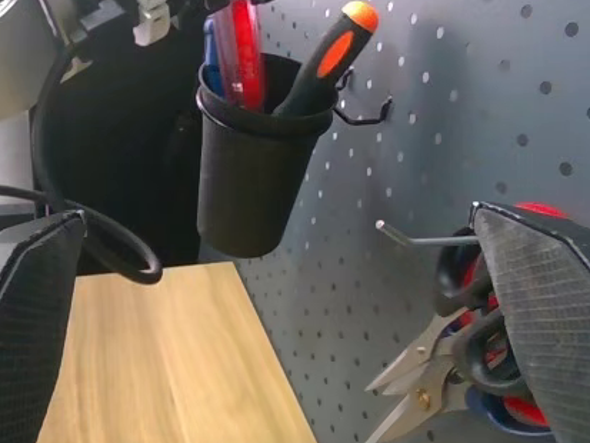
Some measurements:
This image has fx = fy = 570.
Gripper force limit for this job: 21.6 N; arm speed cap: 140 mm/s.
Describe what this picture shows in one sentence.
A gripper faces a grey pegboard where a black cup of tools and some scissor-like cutting tools hang, with a wooden surface below.
How far is the orange-handled screwdriver at 329,56 from me, looking through this camera? [mm] Just the number.
310
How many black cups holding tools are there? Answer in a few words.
One black cup
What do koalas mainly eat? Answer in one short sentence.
Koalas mainly eat eucalyptus leaves.
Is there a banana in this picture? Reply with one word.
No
At what distance from the camera does the black cup at 249,172 appear? [mm] Just the number.
328
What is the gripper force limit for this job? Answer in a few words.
21.6 N
If you stretched a string from the orange-handled screwdriver at 329,56 straight to the surface at 289,419, how long would it be? [mm] Just the number.
291
